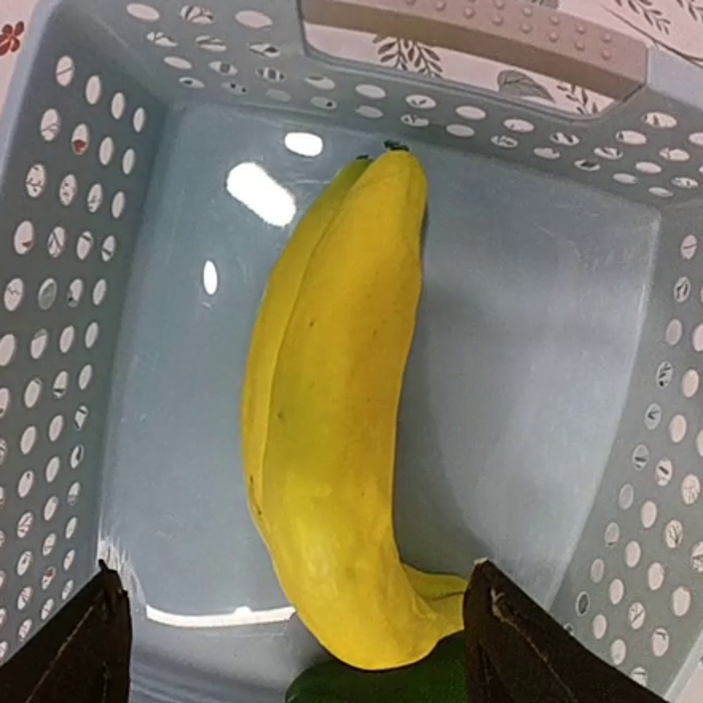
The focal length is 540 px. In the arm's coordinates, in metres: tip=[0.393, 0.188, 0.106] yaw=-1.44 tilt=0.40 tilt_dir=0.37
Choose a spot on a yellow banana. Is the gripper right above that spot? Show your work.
Yellow banana: at (337, 337)
Going straight down, the gripper lands at: (307, 526)
Gap right in the image: about 0.007 m
Gap up in the image: about 0.045 m
Image right, in the arm's axes = (cos(yaw), sin(yaw)) = (cos(-1.44), sin(-1.44)) = (0.130, -0.991)
Image up, in the arm's axes = (-sin(yaw), cos(yaw)) = (0.991, 0.130)
Move = gap right * image right + gap up * image up = 0.007 * (0.130, -0.991) + 0.045 * (0.991, 0.130) = (0.046, -0.001) m
New position = tip + move = (0.393, 0.188) + (0.046, -0.001) = (0.439, 0.187) m
Length of the move = sqrt(0.046^2 + (-0.001)^2) = 0.046 m
Lined up (within 0.02 m)? 0.046 >= 0.02, so no
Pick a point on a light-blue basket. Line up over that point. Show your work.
Light-blue basket: at (595, 424)
Going straight down, the gripper lands at: (307, 526)
Gap right in the image: about 0.103 m
Gap up in the image: about 0.005 m
Image right, in the arm's axes = (cos(yaw), sin(yaw)) = (cos(-1.44), sin(-1.44)) = (0.130, -0.991)
Image up, in the arm's axes = (-sin(yaw), cos(yaw)) = (0.991, 0.130)
Move = gap right * image right + gap up * image up = 0.103 * (0.130, -0.991) + 0.005 * (0.991, 0.130) = (0.018, -0.101) m
New position = tip + move = (0.393, 0.188) + (0.018, -0.101) = (0.411, 0.087) m
Length of the move = sqrt(0.018^2 + (-0.101)^2) = 0.103 m
Lined up already (within 0.02 m)? 0.103 >= 0.02, so no
